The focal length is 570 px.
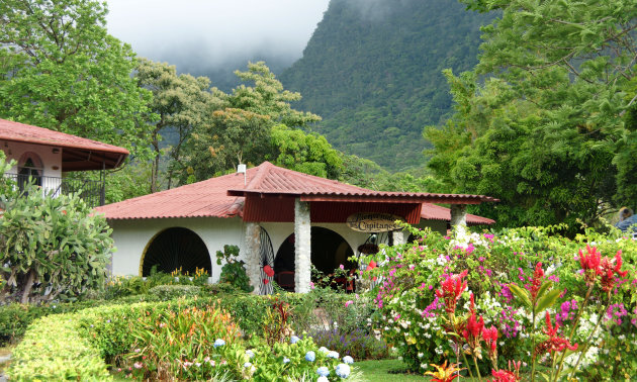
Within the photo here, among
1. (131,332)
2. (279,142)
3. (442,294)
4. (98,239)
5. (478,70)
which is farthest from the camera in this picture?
(279,142)

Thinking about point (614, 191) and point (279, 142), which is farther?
point (279, 142)

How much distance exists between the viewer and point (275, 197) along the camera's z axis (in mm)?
15117

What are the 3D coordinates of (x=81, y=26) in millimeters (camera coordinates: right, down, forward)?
(-11440, -7927, 27547)

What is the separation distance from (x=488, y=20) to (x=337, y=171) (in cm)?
3489

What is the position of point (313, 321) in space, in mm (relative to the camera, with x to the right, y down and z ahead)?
(-82, 2352, 10258)

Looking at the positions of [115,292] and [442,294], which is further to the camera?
[115,292]

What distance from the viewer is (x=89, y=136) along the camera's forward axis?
2661 centimetres

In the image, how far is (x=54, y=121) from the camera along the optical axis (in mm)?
25328

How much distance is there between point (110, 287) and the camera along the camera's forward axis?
14.4m

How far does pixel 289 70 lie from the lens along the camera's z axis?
71375 mm

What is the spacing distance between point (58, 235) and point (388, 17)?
235 ft

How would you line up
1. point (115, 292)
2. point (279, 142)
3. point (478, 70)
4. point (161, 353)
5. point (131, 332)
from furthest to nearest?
point (279, 142), point (478, 70), point (115, 292), point (131, 332), point (161, 353)

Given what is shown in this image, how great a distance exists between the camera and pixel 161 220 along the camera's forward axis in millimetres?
18156

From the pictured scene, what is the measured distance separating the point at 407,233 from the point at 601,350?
578 inches

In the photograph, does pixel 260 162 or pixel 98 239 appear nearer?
pixel 98 239

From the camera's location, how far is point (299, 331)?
10.0m

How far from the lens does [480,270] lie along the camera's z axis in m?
6.92

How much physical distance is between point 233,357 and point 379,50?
67.3m

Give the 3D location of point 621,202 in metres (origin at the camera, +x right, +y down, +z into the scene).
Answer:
(12.49, 0.48, 23.55)

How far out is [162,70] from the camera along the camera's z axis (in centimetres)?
3875

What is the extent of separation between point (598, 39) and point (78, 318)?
1412 cm

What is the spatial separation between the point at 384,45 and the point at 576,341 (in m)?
67.5
